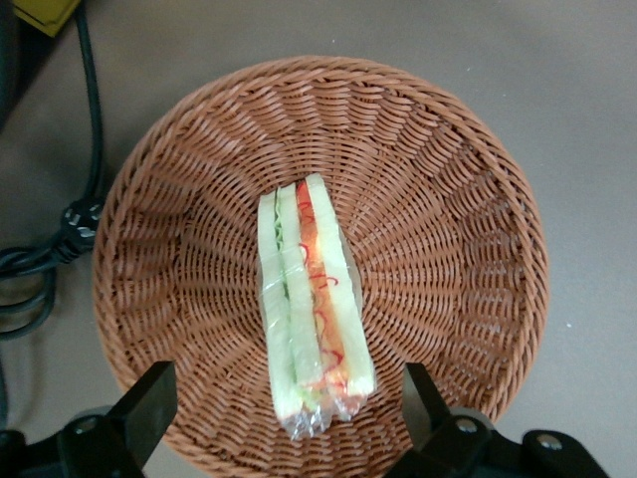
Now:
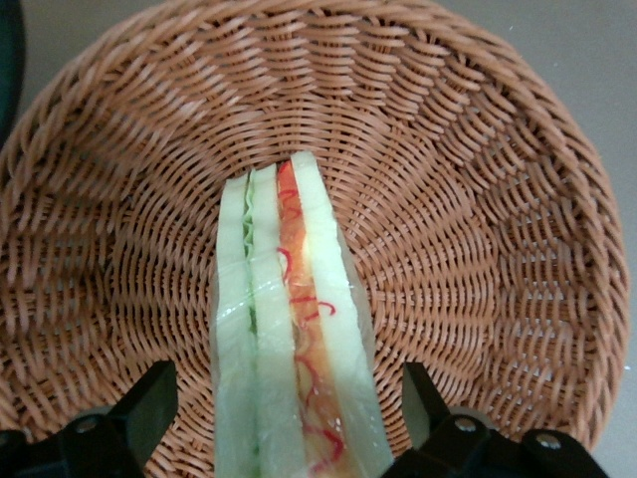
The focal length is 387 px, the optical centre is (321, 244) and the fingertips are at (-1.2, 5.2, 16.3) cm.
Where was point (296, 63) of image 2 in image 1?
[306, 110]
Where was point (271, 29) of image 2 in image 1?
[289, 92]
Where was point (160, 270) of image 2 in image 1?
[214, 262]
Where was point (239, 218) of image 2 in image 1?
[272, 224]
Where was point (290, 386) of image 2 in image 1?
[311, 327]
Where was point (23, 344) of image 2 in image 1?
[128, 315]
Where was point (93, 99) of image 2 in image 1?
[170, 146]
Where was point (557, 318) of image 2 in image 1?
[502, 286]
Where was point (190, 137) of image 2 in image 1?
[232, 165]
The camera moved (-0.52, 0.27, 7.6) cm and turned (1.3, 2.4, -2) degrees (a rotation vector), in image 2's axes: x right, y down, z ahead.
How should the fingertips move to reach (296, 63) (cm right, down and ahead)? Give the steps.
Match in image 1: (306, 110)
Lens distortion: small
Without the rotation = (306, 110) rotated by (-1.3, -2.4, 2) degrees = (294, 119)
Shift in y = 119 - 63 = 56 px
Pixels from centre = 119 - 244 = -125 px
Depth = (focal length · move down - pixels from centre · move ahead) / shift = (387 · 0.27 - (-125) · 7.6) / 56 = (104.49 - (-950)) / 56 = 1054.49 / 56 = 18.8 cm
Right of the camera = (x - centre x) · depth / focal length = (296 - 321) · 18.8 / 387 = -1.2 cm
Down from the camera = (y - centre y) · depth / focal length = (63 - 244) · 18.8 / 387 = -8.8 cm
From the fingertips = (right, down, depth) - fingertips = (-1.2, -8.8, 18.8) - (-1.2, 5.2, 16.3) = (0.0, -14.0, 2.5) cm
If I closed now, would that point be between the fingertips? no
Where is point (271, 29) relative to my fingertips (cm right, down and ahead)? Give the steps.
Match in image 1: (289, 92)
Lens distortion: small
Without the rotation = (289, 92) rotated by (-1.3, -2.4, 2) degrees = (278, 100)
Shift in y = 100 - 29 = 71 px
Pixels from centre = 100 - 244 = -144 px
Depth = (focal length · move down - pixels from centre · move ahead) / shift = (387 · 0.27 - (-144) · 7.6) / 71 = (104.49 - (-1094.4)) / 71 = 1198.89 / 71 = 16.9 cm
Right of the camera = (x - centre x) · depth / focal length = (271 - 321) · 16.9 / 387 = -2.2 cm
Down from the camera = (y - centre y) · depth / focal length = (29 - 244) · 16.9 / 387 = -9.4 cm
From the fingertips = (right, down, depth) - fingertips = (-2.2, -9.4, 16.9) - (-1.2, 5.2, 16.3) = (-1.0, -14.6, 0.6) cm
If I closed now, would that point be between the fingertips? no
